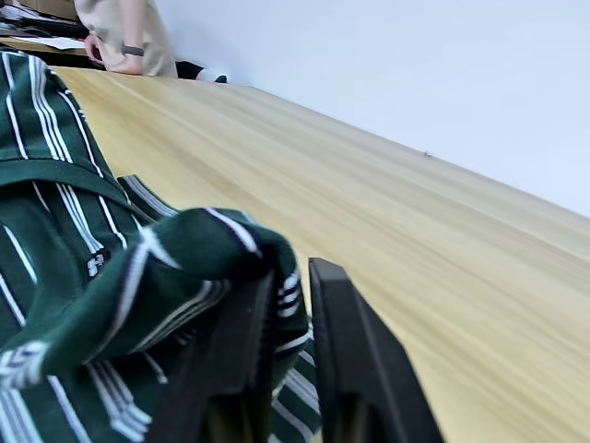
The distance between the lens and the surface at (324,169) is 46.5 cm.
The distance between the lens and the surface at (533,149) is 51.6 cm.
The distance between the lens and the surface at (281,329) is 8.5 cm.
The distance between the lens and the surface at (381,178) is 48.0 cm.
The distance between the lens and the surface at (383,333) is 6.5 cm.
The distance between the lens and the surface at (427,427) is 4.7 cm.
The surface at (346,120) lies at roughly 75.6 cm from the camera.
